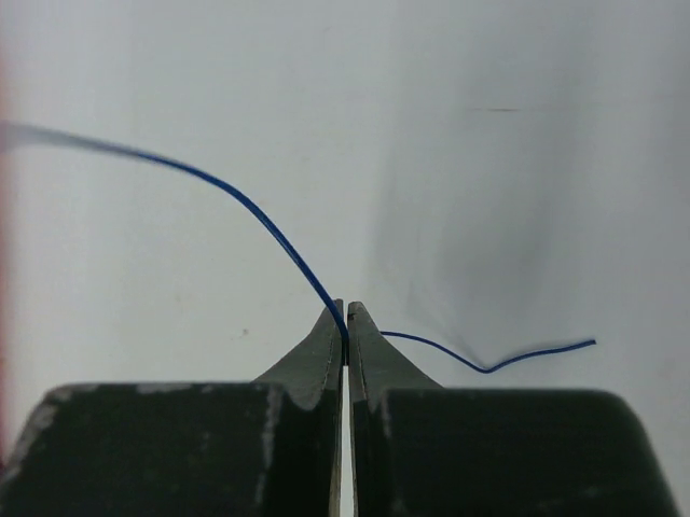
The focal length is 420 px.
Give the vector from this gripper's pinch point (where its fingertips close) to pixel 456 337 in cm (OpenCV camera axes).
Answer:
(5.4, 2.1, 6.0)

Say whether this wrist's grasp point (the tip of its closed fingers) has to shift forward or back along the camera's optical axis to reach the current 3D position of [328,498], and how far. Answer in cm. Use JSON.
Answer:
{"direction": "back", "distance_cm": 8.1}

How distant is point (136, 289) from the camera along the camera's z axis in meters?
0.339

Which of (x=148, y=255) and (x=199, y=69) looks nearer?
(x=199, y=69)

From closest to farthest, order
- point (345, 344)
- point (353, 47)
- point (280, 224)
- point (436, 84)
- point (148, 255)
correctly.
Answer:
point (345, 344)
point (436, 84)
point (353, 47)
point (280, 224)
point (148, 255)

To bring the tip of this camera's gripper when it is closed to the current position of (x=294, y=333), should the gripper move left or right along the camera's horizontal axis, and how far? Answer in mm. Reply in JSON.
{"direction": "left", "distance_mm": 33}

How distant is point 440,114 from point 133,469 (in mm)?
209

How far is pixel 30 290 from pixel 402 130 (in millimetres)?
423

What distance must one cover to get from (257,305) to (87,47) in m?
0.285

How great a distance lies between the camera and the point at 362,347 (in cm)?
9.9

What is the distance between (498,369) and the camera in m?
0.200

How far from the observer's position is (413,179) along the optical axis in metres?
0.218

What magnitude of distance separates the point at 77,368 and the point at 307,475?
42.4cm

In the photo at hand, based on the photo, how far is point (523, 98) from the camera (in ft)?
0.624

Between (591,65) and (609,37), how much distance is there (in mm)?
12

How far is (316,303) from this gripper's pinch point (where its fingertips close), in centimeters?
10.4

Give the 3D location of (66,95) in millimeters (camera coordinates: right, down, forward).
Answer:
(-260, -152, 381)

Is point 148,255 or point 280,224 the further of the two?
point 148,255

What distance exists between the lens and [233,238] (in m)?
0.283

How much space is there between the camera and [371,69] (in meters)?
0.227

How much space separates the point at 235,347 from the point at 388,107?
182mm

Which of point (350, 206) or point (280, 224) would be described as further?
point (280, 224)

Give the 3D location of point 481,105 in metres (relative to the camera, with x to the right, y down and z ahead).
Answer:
(0.063, -0.075, 0.200)

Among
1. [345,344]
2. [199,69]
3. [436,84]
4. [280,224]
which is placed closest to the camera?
[345,344]

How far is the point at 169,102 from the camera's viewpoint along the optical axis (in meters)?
0.310

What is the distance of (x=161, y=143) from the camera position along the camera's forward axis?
0.317 meters

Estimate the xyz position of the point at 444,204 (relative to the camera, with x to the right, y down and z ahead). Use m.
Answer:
(0.047, -0.029, 0.210)
